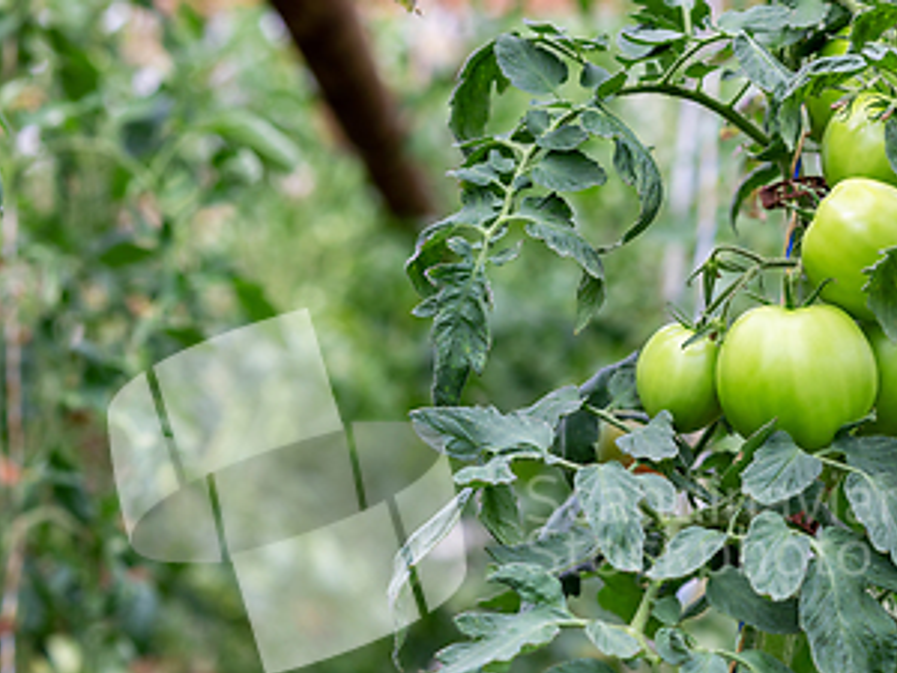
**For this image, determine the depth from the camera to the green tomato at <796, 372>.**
27.8in

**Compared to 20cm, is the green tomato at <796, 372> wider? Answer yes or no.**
No

